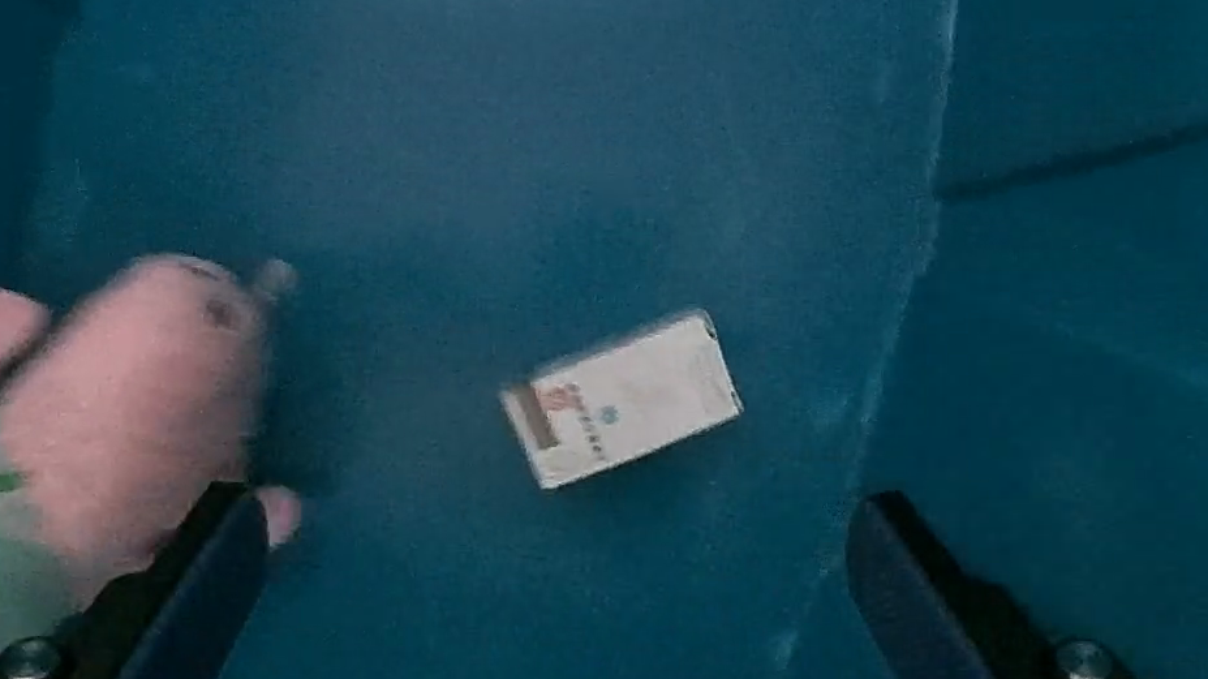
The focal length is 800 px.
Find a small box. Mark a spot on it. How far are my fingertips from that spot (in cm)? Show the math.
Where the fingertips would meet: at (558, 496), depth ≈ 12.9 cm
Small box: at (598, 409), depth ≈ 22.0 cm
Forward = object depth - fingertip depth = 22.0 - 12.9 = 9.1 cm
Right of the fingertips ≈ 1.2 cm
Down from the fingertips ≈ 0.1 cm
Total distance = √(forward² + right² + down²) = √(9.1² + 1.2² + 0.1²) = 9.2 cm
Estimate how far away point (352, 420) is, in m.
0.26
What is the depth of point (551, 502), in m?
0.25
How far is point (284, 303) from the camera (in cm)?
25.5
